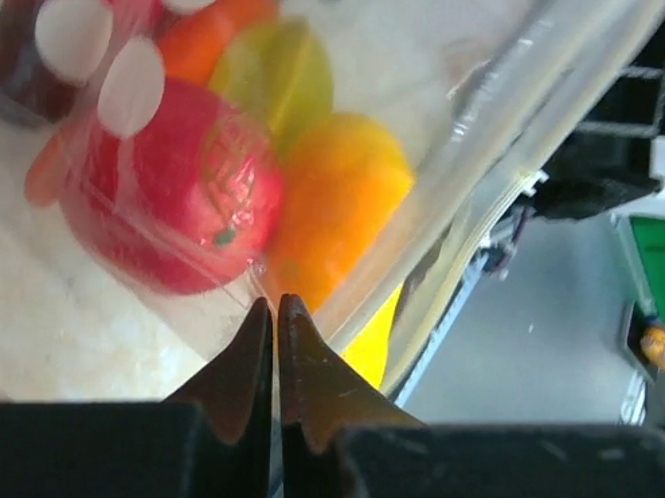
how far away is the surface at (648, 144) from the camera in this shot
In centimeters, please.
Close to 43.9 cm.
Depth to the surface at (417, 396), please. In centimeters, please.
Depth: 49.7 cm.
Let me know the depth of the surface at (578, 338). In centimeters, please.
Somewhere near 72.6 cm.
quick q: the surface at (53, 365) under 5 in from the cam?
no
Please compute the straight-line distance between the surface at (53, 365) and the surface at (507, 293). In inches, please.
I get 17.8 in.
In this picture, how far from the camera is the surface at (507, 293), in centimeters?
I'd say 60.6 cm.
